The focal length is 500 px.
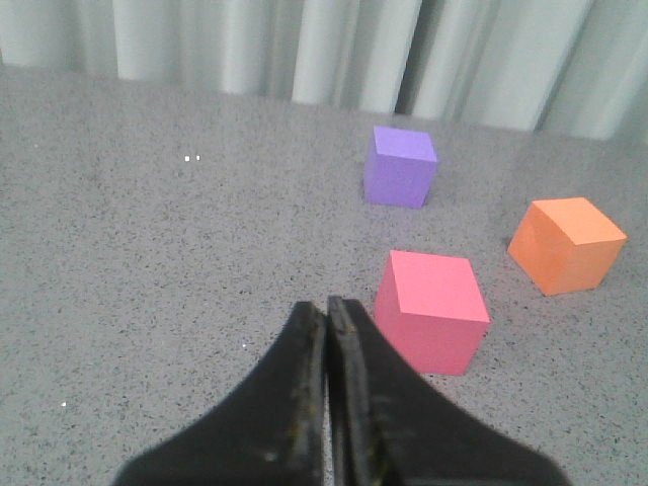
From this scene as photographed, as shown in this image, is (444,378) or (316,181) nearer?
(444,378)

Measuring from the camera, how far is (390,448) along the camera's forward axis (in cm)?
6.1

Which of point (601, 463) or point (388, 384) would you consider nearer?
point (388, 384)

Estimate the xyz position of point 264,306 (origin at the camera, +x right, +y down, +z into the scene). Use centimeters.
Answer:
(-4.7, 6.7, 38.6)

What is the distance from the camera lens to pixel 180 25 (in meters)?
0.658

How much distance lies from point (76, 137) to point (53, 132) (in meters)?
0.027

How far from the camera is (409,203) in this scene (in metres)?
0.518

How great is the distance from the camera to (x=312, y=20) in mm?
624

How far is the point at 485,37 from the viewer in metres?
0.682

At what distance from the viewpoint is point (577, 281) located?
1.467 ft

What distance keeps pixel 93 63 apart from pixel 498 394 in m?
0.650

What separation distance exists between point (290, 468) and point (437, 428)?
0.071ft

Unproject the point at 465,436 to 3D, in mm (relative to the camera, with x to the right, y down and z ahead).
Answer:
(18, 28, 65)

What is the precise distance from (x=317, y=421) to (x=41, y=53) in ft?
2.394

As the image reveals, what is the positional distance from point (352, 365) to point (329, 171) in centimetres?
47.3

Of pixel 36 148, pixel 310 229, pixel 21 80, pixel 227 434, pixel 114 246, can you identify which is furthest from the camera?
pixel 21 80

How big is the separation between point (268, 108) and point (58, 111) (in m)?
0.246

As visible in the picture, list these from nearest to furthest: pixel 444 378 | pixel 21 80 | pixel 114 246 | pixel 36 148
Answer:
1. pixel 444 378
2. pixel 114 246
3. pixel 36 148
4. pixel 21 80

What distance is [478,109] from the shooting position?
0.738 m

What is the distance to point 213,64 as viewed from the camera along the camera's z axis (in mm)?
675

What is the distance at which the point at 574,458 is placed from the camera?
0.325 m

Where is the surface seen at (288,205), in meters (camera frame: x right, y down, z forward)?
(-0.037, -0.015, 0.494)

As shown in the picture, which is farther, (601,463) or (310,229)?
(310,229)
